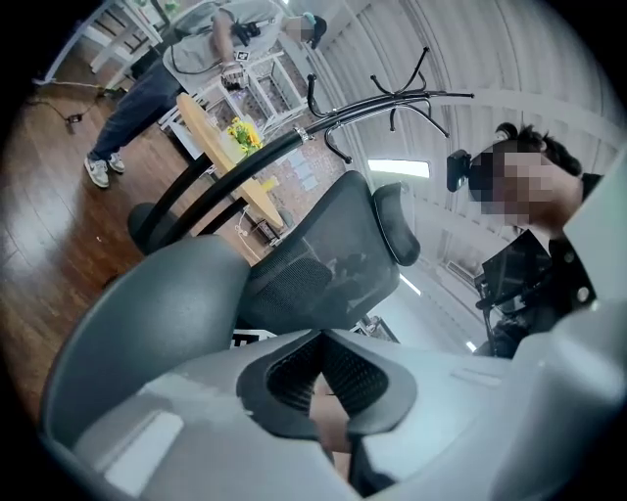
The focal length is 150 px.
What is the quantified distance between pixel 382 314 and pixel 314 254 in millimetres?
4149

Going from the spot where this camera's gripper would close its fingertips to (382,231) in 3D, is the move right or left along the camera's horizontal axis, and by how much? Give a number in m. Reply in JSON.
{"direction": "right", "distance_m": 0.221}

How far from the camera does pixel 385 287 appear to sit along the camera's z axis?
22.00 inches

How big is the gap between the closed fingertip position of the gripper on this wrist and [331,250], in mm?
318

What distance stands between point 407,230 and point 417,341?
395.3 cm

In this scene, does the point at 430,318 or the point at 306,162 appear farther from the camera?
the point at 430,318

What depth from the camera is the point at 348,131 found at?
217.7 centimetres

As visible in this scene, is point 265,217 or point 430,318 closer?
point 265,217

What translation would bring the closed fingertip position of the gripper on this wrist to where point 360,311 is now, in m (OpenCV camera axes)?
(0.153, 0.172, 0.416)

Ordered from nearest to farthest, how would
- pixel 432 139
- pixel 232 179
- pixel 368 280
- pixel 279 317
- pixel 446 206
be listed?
pixel 232 179, pixel 279 317, pixel 368 280, pixel 432 139, pixel 446 206

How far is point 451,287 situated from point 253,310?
3.158 meters

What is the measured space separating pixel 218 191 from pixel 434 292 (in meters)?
3.864

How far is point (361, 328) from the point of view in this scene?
283.4 cm

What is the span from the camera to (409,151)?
5.675 feet

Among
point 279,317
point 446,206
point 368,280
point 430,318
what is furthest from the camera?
point 430,318

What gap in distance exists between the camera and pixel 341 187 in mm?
382

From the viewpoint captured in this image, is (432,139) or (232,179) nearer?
(232,179)

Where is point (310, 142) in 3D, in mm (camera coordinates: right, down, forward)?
(-133, -1949, 2252)

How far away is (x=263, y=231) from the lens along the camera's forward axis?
2.412 m

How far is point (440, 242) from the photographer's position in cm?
218.6

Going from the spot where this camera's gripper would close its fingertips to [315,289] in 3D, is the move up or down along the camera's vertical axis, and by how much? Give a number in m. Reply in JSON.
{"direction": "down", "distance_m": 0.054}

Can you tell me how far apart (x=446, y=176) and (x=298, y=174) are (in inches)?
91.43

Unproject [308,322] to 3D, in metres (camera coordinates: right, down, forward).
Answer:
(-0.030, 0.223, 0.443)

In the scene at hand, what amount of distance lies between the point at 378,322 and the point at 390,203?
3949mm

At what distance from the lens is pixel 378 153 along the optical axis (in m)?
2.189

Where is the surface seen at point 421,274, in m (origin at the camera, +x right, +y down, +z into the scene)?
(2.308, 0.490, 2.869)

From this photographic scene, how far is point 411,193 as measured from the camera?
7.133 feet
